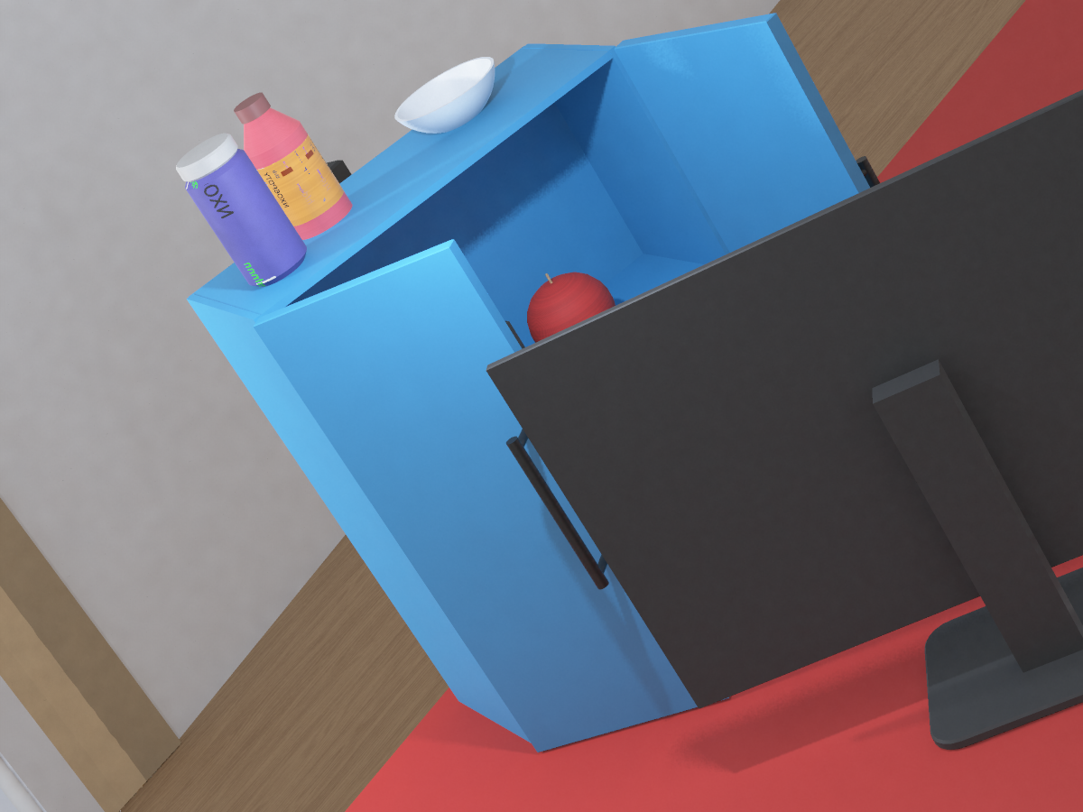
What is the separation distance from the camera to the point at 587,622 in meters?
2.172

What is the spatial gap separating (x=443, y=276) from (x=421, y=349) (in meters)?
0.076

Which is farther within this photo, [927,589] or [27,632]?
[27,632]

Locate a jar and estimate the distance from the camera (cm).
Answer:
(242, 210), 212.2 cm

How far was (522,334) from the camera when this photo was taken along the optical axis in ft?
7.911

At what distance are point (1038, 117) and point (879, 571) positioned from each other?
39.7 centimetres

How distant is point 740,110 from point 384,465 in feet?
1.423

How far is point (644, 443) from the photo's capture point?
193.3 centimetres

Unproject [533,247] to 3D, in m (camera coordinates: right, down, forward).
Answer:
(-0.007, -0.153, 2.403)

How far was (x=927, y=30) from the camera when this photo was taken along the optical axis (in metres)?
6.161

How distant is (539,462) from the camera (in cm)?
209.0

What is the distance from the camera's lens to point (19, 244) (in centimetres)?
489.0

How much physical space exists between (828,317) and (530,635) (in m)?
0.482

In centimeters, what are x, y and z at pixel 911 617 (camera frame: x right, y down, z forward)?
(29.4, 16.9, 198.6)

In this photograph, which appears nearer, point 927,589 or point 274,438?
point 927,589

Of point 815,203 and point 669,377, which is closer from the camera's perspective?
point 669,377

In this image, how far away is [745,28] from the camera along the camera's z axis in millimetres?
2078

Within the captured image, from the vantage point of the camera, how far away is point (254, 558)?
5.222 m
